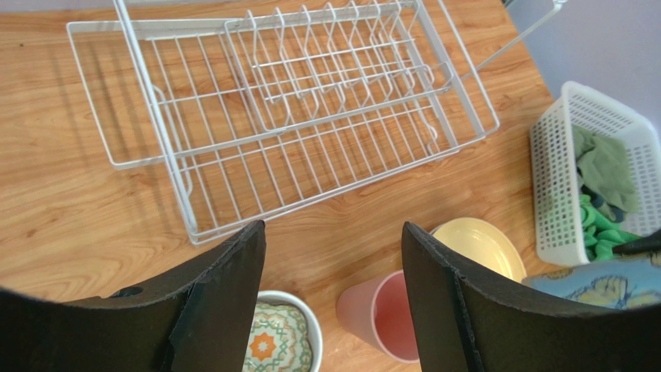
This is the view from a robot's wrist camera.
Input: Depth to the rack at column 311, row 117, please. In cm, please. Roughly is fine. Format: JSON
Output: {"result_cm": 50}
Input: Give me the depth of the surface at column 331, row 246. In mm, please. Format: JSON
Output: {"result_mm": 458}
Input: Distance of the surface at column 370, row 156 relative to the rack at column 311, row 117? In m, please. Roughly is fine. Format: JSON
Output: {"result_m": 0.11}
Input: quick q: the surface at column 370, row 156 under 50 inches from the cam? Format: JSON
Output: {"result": true}
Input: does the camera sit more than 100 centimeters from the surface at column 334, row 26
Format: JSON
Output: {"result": false}
